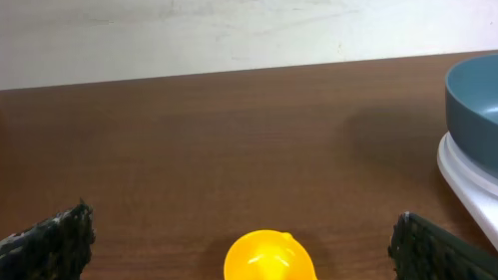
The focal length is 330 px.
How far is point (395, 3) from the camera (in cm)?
55.8
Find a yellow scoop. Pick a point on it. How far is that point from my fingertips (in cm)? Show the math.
Where the fingertips would meet: at (244, 227), depth ≈ 9.5 cm
Yellow scoop: at (268, 266), depth ≈ 25.3 cm
Ahead = object depth - fingertip depth = 25.3 - 9.5 = 15.8 cm
Right of the fingertips ≈ 1.7 cm
Down from the fingertips ≈ 8.6 cm
Straight-line distance = √(ahead² + right² + down²) = √(15.8² + 1.7² + 8.6²) = 18.1 cm
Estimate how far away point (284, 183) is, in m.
0.349
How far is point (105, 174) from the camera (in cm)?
39.3
